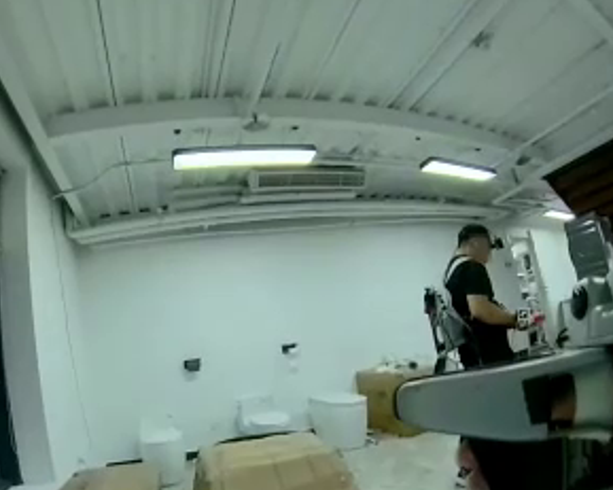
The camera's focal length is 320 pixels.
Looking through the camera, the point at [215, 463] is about ninety-three centimetres away.
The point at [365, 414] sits two hundred sixty-nine centimetres from the camera.
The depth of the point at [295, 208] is three hundred twenty-eight centimetres.
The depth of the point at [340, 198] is three hundred fifty-four centimetres.
